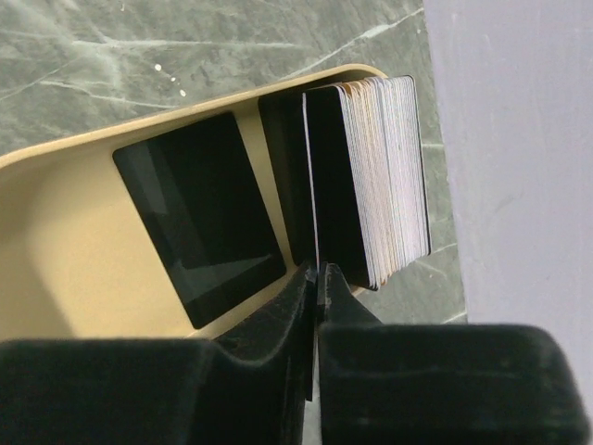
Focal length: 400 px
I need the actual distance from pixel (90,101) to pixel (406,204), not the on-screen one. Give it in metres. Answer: 0.132 m
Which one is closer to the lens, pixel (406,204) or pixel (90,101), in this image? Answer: pixel (90,101)
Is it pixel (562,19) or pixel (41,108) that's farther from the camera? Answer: pixel (562,19)
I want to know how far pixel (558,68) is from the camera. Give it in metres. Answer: 0.209 m
